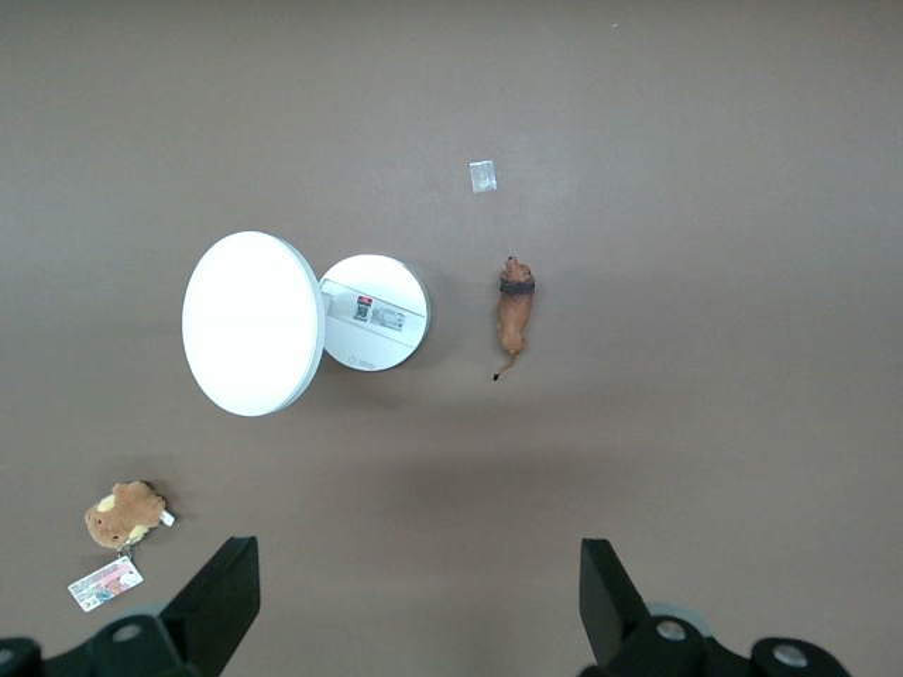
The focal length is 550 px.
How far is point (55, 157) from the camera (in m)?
0.576
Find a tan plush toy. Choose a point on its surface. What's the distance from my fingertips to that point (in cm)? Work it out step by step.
Where the fingertips would meet: at (421, 551), depth ~ 16.4 cm
Tan plush toy: at (120, 521), depth ~ 58.9 cm
Forward = object depth - fingertip depth = 58.9 - 16.4 = 42.5 cm
Right of the fingertips ~ -35.4 cm
Down from the fingertips ~ 13.0 cm
Straight-line distance = sqrt(forward**2 + right**2 + down**2) = sqrt(42.5**2 + (-35.4)**2 + 13.0**2) = 56.8 cm
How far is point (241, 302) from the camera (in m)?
0.339
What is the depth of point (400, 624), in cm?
62.1
